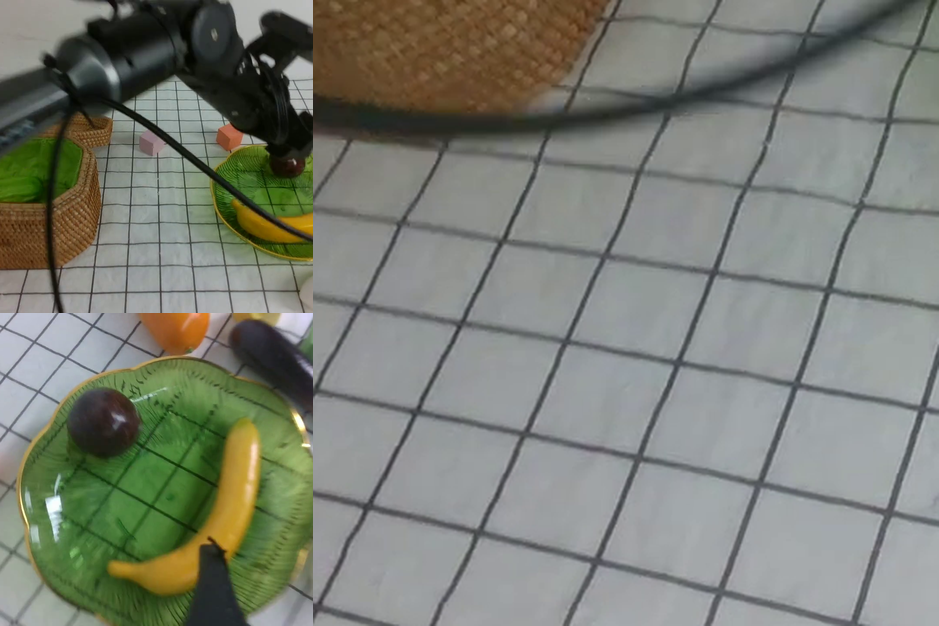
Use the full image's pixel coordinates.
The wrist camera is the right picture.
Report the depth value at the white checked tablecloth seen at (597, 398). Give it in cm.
54.5 cm

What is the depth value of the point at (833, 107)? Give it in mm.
574 mm

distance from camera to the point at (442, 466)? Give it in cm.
55.5 cm

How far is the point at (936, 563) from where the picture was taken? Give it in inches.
18.2 in

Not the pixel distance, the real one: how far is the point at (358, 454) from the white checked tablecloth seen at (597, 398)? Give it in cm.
9.4 cm

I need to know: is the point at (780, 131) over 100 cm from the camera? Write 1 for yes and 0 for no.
0

